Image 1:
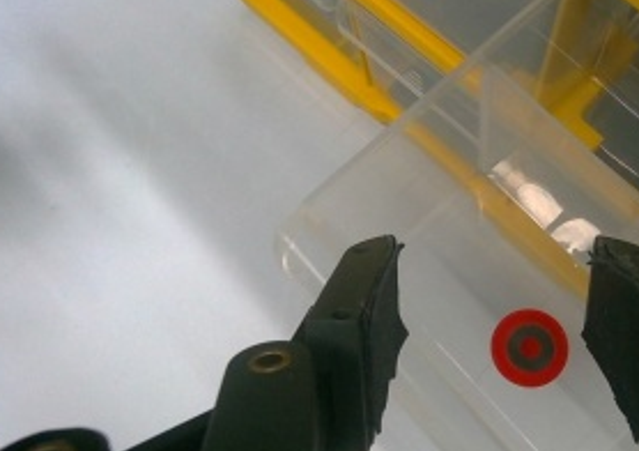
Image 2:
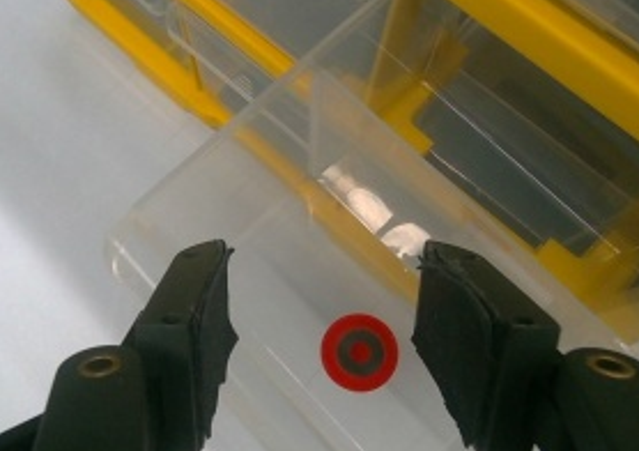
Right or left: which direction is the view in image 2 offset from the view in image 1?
right

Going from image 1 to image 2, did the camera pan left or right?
right

